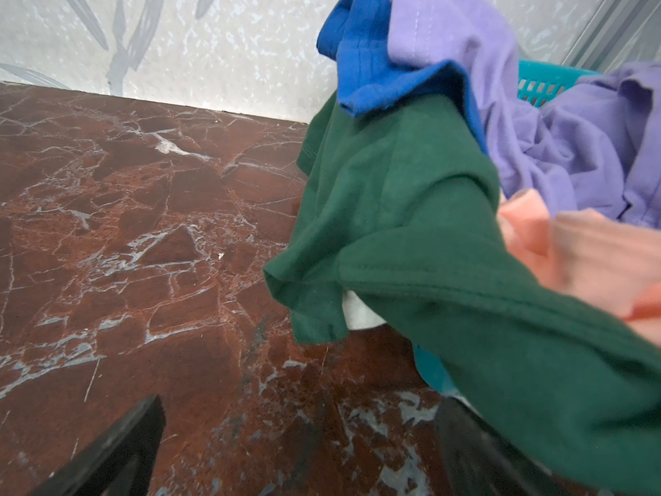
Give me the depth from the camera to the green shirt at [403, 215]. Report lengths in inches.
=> 4.4
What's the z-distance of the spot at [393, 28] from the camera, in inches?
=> 5.7
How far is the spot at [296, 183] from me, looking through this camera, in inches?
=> 11.6
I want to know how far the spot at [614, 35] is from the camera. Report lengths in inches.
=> 14.1
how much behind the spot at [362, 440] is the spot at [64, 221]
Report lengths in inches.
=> 1.9
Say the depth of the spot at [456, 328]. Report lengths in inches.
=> 3.3
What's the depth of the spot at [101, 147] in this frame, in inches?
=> 10.7
